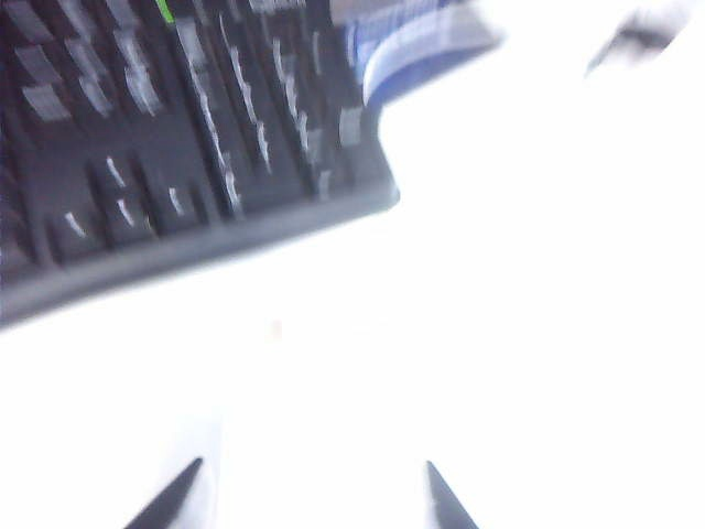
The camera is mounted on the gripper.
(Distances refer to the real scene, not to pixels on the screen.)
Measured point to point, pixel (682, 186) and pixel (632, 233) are two inches apart.
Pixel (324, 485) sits eight inches from the camera.
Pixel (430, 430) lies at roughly eight inches from the camera.
